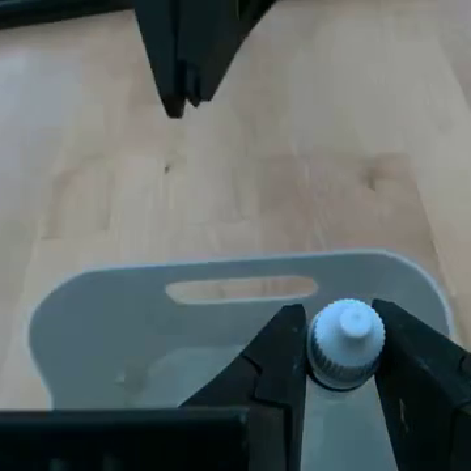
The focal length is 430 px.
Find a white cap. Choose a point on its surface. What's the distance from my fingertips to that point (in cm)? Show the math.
Where the fingertips would meet: at (334, 314), depth ~ 11.0 cm
White cap: at (346, 344), depth ~ 8.4 cm
Ahead = object depth - fingertip depth = 8.4 - 11.0 = -2.6 cm
Right of the fingertips ~ 0.0 cm
Down from the fingertips ~ 0.2 cm
Distance = sqrt(ahead**2 + right**2 + down**2) = sqrt((-2.6)**2 + 0.0**2 + 0.2**2) = 2.6 cm
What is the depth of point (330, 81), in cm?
28.1
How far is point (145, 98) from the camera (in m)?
0.293
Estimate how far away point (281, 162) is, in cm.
25.3
